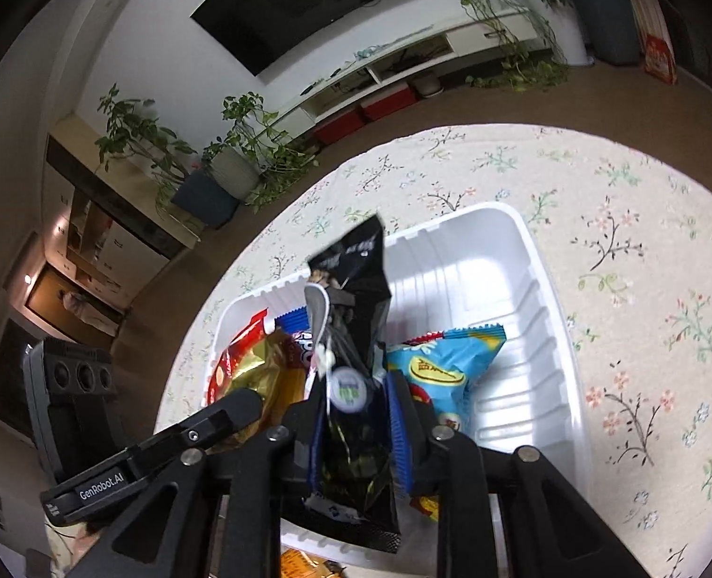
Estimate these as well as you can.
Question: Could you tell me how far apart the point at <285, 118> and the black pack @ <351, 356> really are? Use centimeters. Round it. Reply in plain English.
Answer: Straight-line distance, the point at <285, 118> to the black pack @ <351, 356>: 197 cm.

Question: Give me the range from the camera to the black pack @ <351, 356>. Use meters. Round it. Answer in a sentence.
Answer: The black pack @ <351, 356> appears at a camera distance of 0.11 m.

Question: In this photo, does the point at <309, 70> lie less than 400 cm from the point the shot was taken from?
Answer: Yes.

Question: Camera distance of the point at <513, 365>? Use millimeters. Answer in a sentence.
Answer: Along the camera's viewing axis, the point at <513, 365> is 133 mm out.

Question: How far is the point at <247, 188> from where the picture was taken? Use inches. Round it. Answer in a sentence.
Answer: The camera sees the point at <247, 188> at a depth of 81 in.

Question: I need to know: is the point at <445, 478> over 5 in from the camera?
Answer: No.

